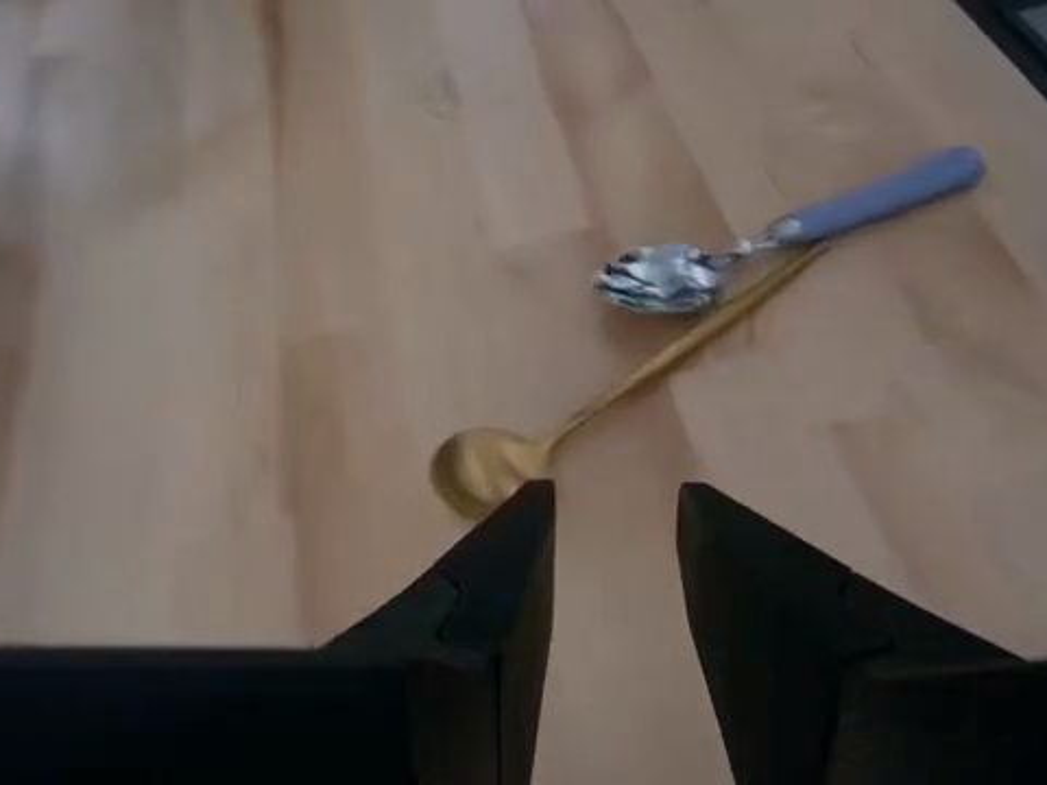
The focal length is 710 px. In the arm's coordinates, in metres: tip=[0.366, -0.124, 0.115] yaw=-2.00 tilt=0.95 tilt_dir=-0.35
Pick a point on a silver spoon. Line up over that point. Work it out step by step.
Silver spoon: at (777, 230)
Going straight down, the gripper lands at: (648, 688)
Error right in the picture ~ 0.062 m
Error up in the picture ~ 0.164 m
Picture right, in the arm's axes = (cos(yaw), sin(yaw)) = (cos(-2.00), sin(-2.00)) = (-0.416, -0.909)
Picture up, in the arm's axes = (-sin(yaw), cos(yaw)) = (0.909, -0.416)
Move = error right * picture right + error up * picture up = 0.062 * (-0.416, -0.909) + 0.164 * (0.909, -0.416) = (0.123, -0.125) m
Target = tip + move = (0.366, -0.124) + (0.123, -0.125) = (0.489, -0.249) m
Length of the move = sqrt(0.123**2 + (-0.125)**2) = 0.175 m
Lined up to begin with (within 0.02 m)? 0.175 >= 0.02, so no
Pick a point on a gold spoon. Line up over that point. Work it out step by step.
Gold spoon: at (592, 408)
Going straight down, the gripper lands at: (648, 688)
Error right in the picture ~ -0.013 m
Error up in the picture ~ 0.093 m
Picture right, in the arm's axes = (cos(yaw), sin(yaw)) = (cos(-2.00), sin(-2.00)) = (-0.416, -0.909)
Picture up, in the arm's axes = (-sin(yaw), cos(yaw)) = (0.909, -0.416)
Move = error right * picture right + error up * picture up = -0.013 * (-0.416, -0.909) + 0.093 * (0.909, -0.416) = (0.090, -0.027) m
Target = tip + move = (0.366, -0.124) + (0.090, -0.027) = (0.456, -0.151) m
Length of the move = sqrt(0.090**2 + (-0.027)**2) = 0.094 m
Lined up to begin with (within 0.02 m)? 0.094 >= 0.02, so no
